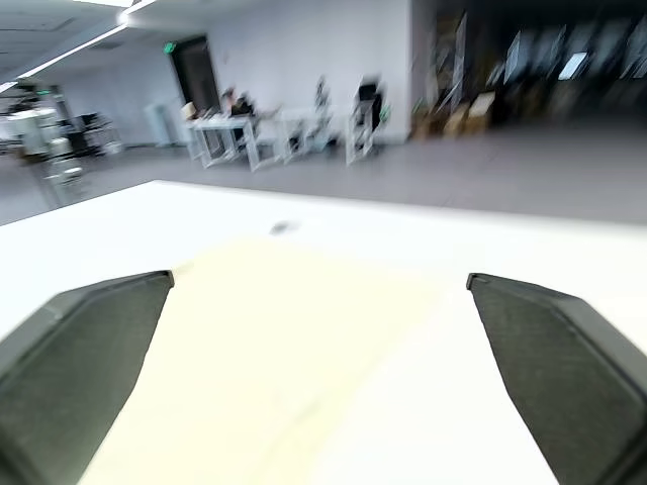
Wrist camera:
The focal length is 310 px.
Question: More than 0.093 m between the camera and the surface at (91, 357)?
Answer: nope

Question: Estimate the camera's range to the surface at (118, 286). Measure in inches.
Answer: Around 2.9 in.

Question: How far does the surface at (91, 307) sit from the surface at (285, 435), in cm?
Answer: Around 16.6 cm.

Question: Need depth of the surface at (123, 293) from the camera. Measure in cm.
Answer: The surface at (123, 293) sits about 7.4 cm away.

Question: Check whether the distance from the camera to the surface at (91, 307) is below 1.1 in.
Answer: nope

